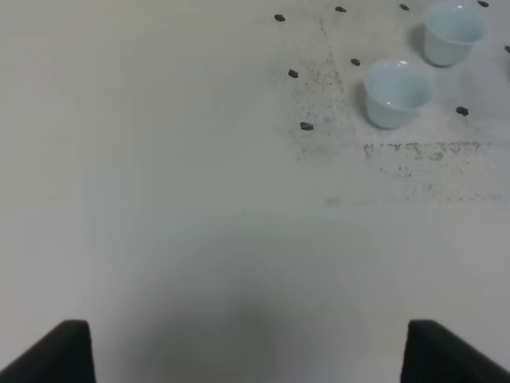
> distance left right from fingers to the white cup?
[1] left 18.8 centimeters [2] right 18.8 centimeters
2
> How far forward of the tool tip is the white cup, along the tool axis?
[1] 38.6 centimeters [2] 77.2 centimeters
1
